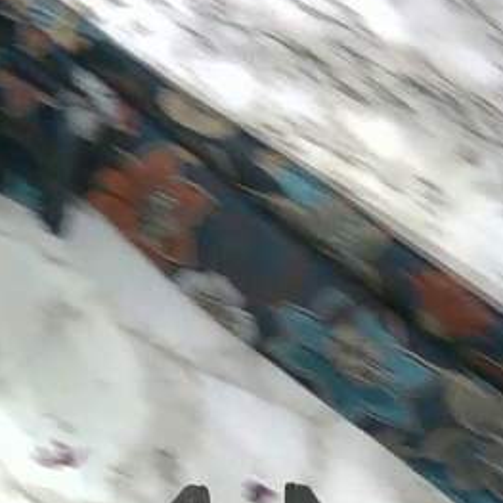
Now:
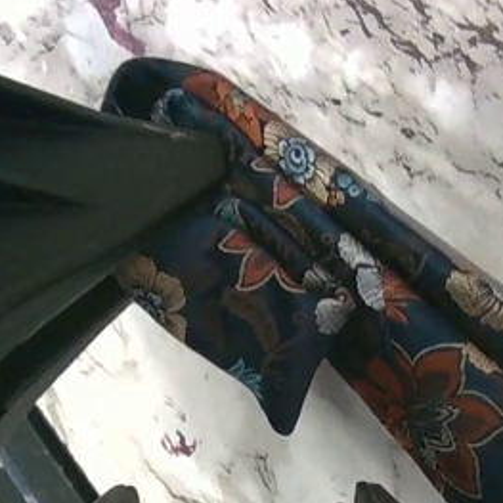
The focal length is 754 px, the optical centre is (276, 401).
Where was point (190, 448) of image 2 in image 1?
[77, 460]
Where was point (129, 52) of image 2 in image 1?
hidden
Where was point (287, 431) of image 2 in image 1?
moved
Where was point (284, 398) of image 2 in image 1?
moved
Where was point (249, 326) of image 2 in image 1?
moved
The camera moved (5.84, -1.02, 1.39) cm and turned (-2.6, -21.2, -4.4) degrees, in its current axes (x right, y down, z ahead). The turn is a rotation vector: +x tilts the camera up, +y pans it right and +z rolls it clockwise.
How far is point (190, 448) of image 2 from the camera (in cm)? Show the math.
Match in image 1: (77, 460)
Lens distortion: small
With the camera's turn undone = (77, 460) rotated by (2.6, 21.2, 4.4) degrees = (358, 420)
Shift in x = 358 − 190 = 168 px
Pixels from centre = 358 − 276 = 82 px
Depth = (focal length × move right − pixels from centre × move ahead) ÷ shift = (754 × 5.84 − 82 × 1.39) ÷ 168 = (4403.36 − 113.98) ÷ 168 = 4289.38 ÷ 168 = 25.5 cm
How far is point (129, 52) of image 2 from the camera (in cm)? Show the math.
Match in image 1: hidden, so can't triangulate
Depth by eye ≈ 20.2 cm
